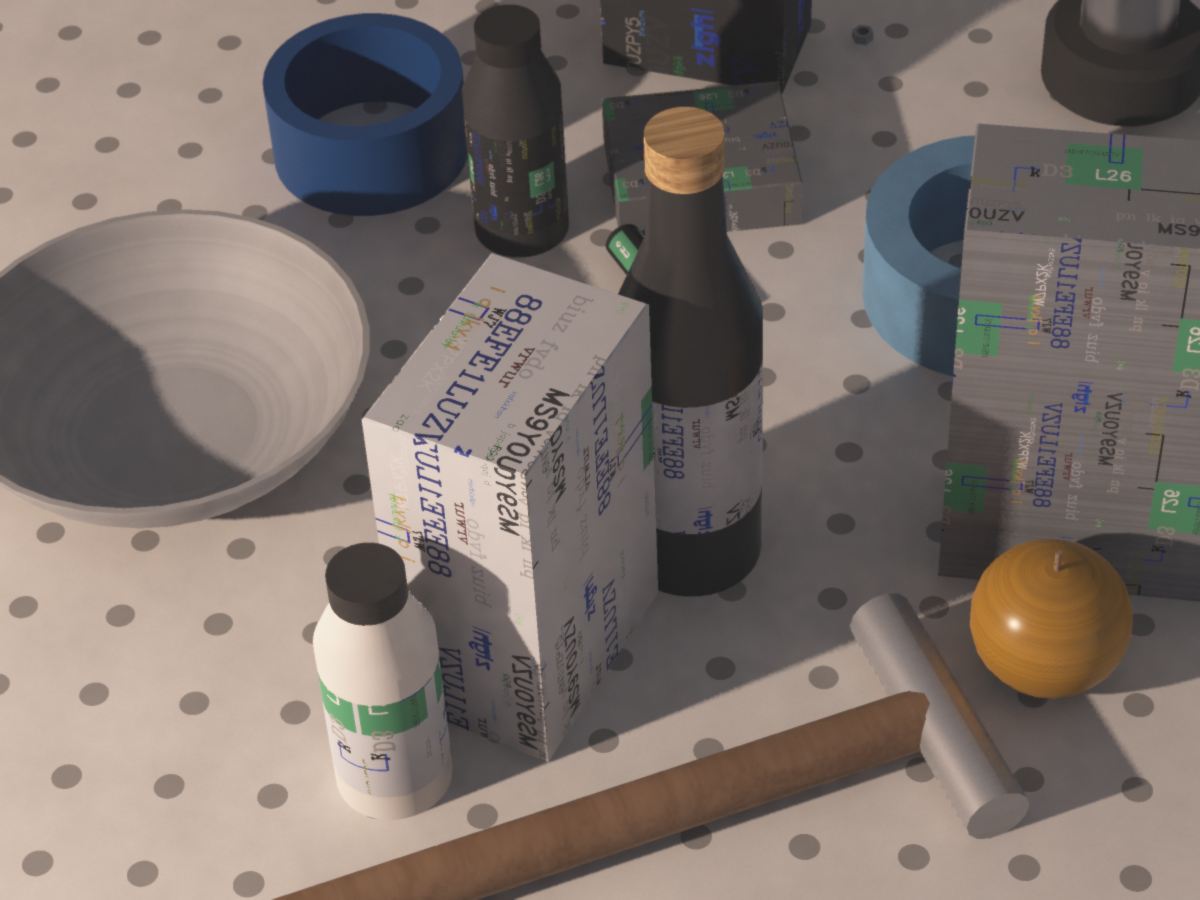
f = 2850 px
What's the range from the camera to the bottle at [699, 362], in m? 1.108 m
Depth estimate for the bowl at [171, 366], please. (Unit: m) 1.310 m
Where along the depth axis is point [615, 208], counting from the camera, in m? 1.373 m
